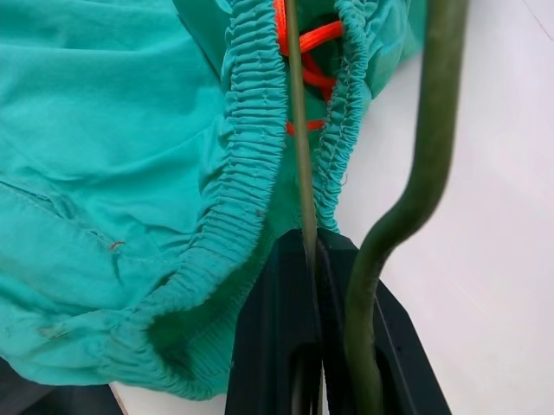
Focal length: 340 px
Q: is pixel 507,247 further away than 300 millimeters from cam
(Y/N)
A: N
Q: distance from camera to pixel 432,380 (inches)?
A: 2.2 inches
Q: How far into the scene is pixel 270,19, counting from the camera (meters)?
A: 0.092 meters
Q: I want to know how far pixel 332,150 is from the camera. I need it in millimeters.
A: 105 millimeters
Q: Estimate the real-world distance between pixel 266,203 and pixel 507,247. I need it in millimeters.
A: 193 millimeters
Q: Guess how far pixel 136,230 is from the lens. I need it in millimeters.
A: 113 millimeters
